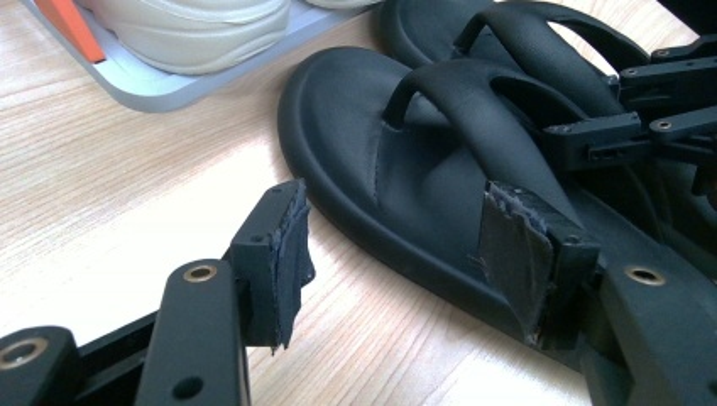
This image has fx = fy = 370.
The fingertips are 7 centimetres off the table.
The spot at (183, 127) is 0 centimetres above the table.
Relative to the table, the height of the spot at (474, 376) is 0 centimetres.
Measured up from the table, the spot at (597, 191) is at 3 centimetres.
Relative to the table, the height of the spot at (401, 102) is 3 centimetres.
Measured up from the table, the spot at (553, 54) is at 6 centimetres.
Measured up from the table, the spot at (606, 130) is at 7 centimetres.
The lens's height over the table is 16 centimetres.
